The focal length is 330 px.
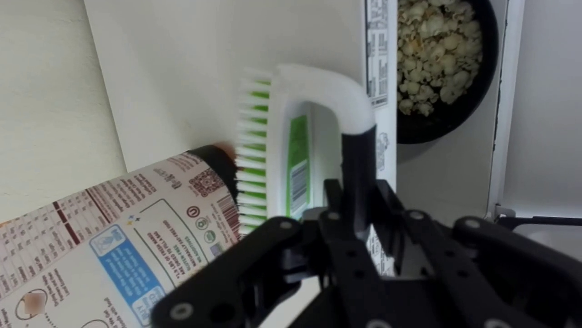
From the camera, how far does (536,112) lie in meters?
0.37

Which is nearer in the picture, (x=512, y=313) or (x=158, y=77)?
(x=512, y=313)

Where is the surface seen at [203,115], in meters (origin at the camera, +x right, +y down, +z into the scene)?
(-0.065, -0.036, 0.242)

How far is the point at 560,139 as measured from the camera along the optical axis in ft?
1.18

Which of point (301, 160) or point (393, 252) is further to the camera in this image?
point (301, 160)

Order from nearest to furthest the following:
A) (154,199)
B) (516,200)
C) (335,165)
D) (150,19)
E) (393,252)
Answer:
(393,252)
(335,165)
(154,199)
(150,19)
(516,200)

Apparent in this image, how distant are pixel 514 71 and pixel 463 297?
1.132ft

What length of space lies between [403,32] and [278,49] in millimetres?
230

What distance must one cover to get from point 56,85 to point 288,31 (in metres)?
0.34

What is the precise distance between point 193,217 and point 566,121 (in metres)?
0.39

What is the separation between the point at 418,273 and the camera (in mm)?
101

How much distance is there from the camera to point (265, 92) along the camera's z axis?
0.16 metres

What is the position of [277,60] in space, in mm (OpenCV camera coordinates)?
(-8, -55, 174)

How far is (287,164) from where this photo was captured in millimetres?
161

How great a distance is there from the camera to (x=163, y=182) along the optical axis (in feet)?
0.70

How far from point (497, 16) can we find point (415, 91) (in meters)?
0.10

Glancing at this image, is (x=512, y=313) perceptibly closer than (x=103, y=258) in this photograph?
Yes

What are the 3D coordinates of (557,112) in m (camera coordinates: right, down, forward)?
(0.281, -0.056, 0.356)

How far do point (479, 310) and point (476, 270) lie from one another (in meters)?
0.02

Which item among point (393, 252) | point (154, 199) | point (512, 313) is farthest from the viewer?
point (154, 199)

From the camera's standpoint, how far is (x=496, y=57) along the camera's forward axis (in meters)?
0.28

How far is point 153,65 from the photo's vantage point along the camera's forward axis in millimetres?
272

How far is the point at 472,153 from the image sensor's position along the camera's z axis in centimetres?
36.5
